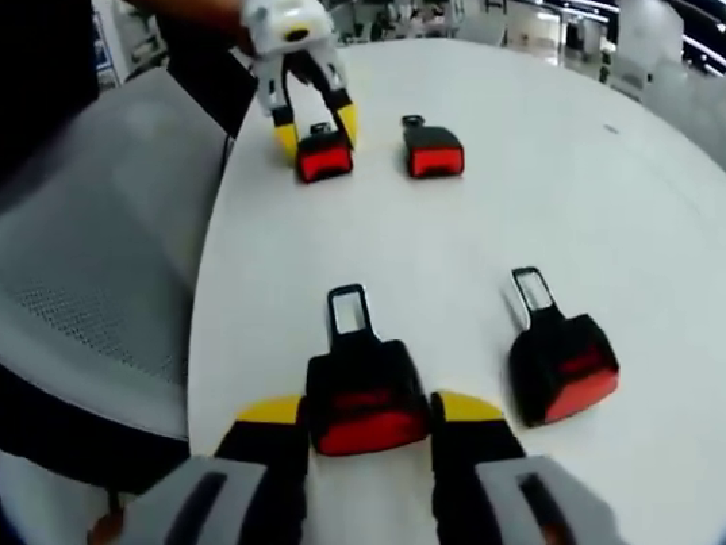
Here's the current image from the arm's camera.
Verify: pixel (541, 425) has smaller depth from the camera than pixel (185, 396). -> yes
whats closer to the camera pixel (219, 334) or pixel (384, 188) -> pixel (219, 334)
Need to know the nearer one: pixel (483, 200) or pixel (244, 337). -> pixel (244, 337)
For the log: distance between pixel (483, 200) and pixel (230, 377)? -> 22.3 cm
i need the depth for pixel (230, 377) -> 14.6 cm
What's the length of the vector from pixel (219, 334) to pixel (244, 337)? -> 2.0 cm
